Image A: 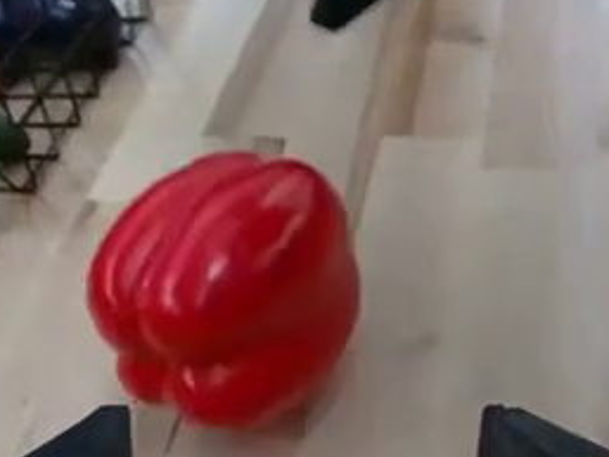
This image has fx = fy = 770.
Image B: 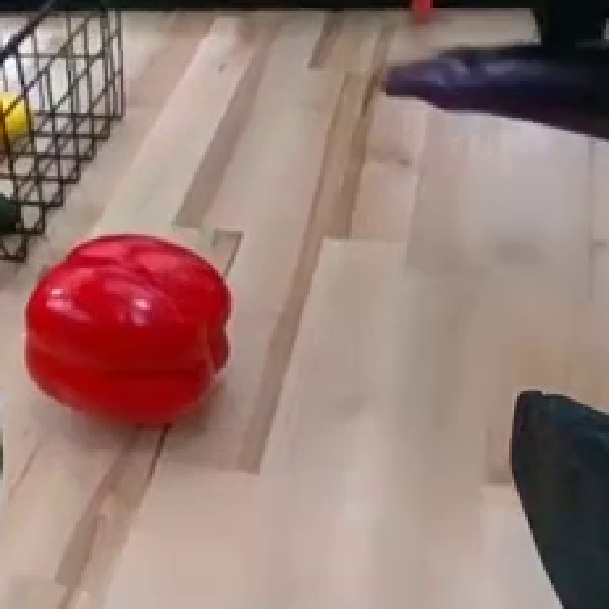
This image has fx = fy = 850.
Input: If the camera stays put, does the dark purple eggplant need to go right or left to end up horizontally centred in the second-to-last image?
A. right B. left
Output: A
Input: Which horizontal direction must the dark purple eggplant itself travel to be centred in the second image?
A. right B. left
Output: B
